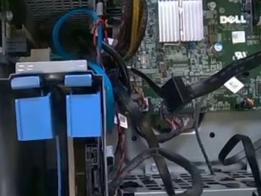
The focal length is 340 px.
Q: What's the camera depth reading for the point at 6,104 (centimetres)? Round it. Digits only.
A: 23
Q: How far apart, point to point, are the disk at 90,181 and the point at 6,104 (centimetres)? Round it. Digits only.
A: 8
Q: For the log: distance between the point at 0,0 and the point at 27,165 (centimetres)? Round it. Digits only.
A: 14
